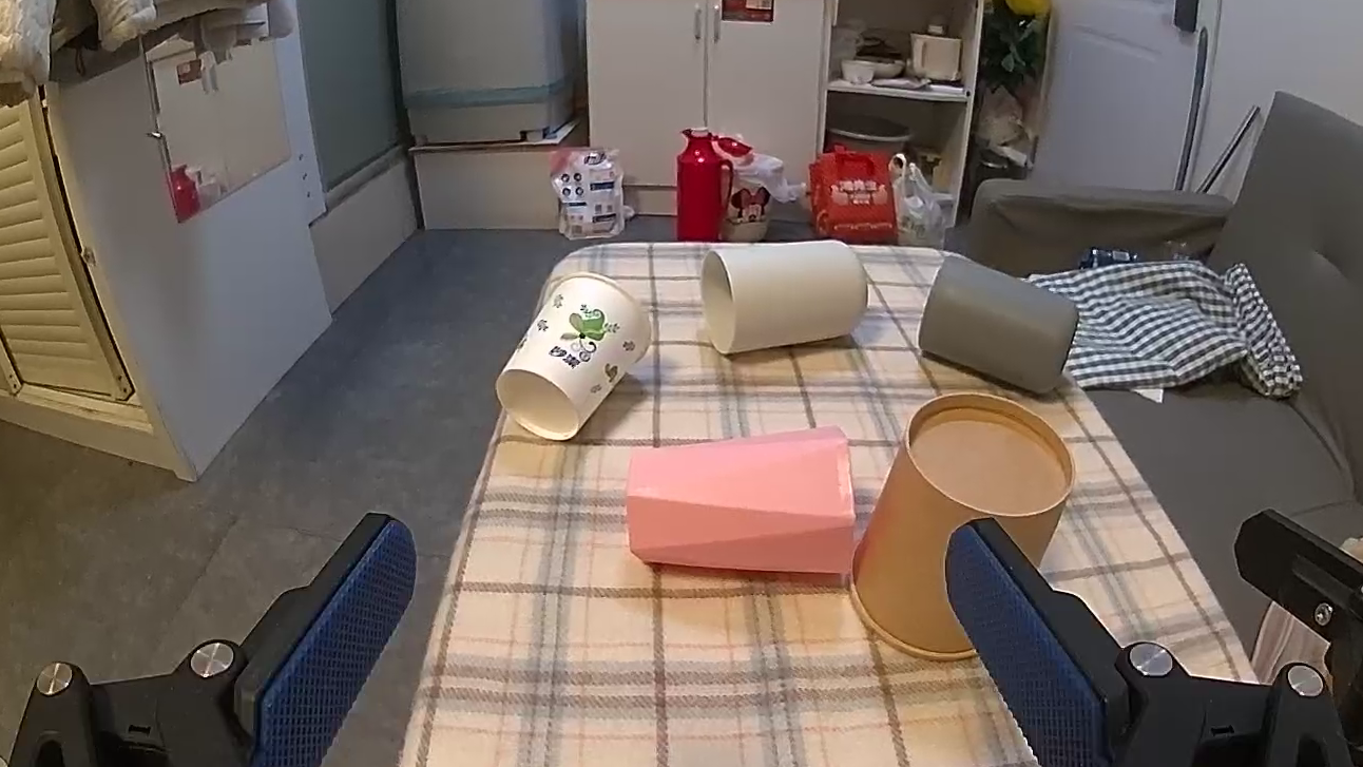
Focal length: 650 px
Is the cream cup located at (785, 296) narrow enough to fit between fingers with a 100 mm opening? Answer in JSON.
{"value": true}

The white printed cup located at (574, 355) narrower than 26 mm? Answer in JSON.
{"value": false}

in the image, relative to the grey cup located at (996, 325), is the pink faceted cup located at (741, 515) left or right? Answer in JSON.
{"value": "left"}

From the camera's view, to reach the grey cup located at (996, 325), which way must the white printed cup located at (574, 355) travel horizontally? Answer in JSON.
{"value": "right"}

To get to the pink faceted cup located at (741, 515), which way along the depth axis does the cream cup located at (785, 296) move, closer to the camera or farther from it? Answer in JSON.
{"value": "closer"}

